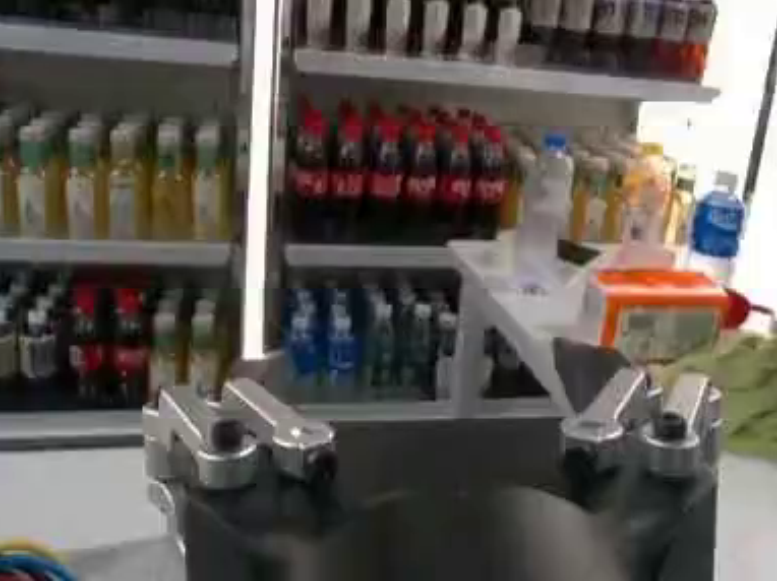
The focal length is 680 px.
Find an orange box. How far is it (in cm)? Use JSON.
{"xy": [653, 309], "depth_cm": 73.8}
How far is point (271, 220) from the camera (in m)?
1.143
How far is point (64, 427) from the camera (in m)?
1.195
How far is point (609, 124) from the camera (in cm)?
172.8
